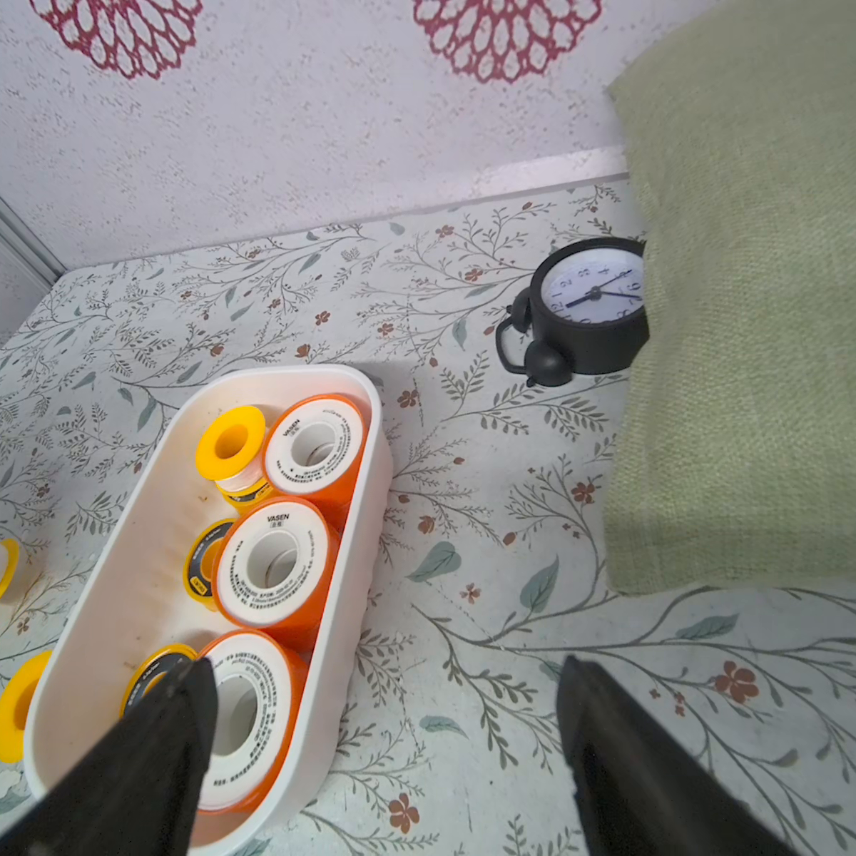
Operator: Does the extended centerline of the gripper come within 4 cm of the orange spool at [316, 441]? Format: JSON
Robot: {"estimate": false}
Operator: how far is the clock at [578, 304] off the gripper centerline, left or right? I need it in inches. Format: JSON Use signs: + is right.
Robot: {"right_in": 5}
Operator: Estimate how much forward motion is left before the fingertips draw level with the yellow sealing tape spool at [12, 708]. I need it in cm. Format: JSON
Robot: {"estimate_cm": 13}
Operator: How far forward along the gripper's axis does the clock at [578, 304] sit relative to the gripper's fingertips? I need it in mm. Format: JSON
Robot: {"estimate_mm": 267}
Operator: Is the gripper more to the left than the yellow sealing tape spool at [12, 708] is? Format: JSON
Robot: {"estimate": false}
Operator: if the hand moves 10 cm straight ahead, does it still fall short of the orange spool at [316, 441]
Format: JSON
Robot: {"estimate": true}
